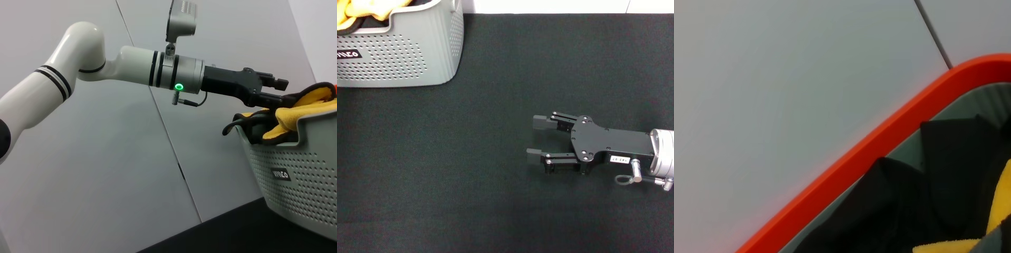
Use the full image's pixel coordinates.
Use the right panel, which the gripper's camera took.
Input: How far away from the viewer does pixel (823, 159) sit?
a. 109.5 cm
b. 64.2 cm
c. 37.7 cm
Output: c
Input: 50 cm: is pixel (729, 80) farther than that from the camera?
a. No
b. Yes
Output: a
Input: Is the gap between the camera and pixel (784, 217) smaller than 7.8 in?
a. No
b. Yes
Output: a
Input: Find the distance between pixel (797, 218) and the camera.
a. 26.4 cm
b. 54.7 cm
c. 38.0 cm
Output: c
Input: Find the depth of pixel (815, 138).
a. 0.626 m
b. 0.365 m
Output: b
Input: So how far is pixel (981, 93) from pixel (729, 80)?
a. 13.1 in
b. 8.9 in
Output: b
